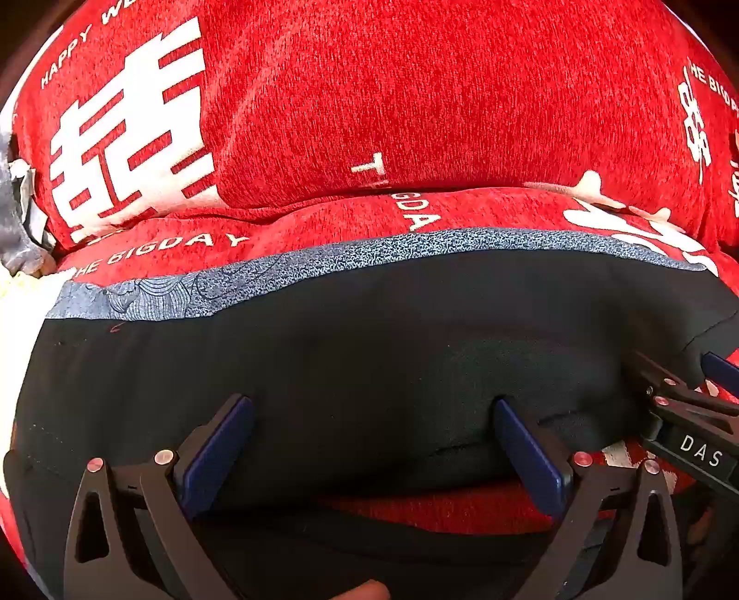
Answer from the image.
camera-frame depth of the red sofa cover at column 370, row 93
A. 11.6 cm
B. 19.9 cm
B. 19.9 cm
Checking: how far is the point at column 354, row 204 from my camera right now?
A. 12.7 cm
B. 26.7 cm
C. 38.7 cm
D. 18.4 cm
B. 26.7 cm
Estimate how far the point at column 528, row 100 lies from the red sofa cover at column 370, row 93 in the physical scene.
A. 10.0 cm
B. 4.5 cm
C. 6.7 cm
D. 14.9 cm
D. 14.9 cm
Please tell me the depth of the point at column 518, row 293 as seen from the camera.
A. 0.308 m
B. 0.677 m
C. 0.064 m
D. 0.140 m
D. 0.140 m
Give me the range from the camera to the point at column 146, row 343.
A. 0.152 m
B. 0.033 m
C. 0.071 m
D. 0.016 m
A. 0.152 m
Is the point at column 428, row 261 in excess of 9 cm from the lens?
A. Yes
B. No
A. Yes
